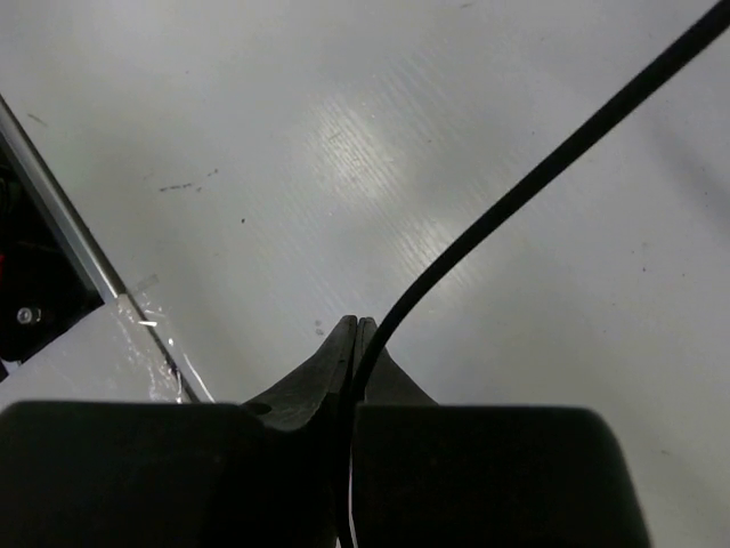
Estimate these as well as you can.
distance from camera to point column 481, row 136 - 0.26 m.
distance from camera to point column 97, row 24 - 0.30 m.
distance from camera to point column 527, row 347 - 0.24 m.
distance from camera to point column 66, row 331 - 0.27 m.
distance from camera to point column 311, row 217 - 0.27 m.
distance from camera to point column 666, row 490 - 0.22 m.
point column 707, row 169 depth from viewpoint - 0.24 m.
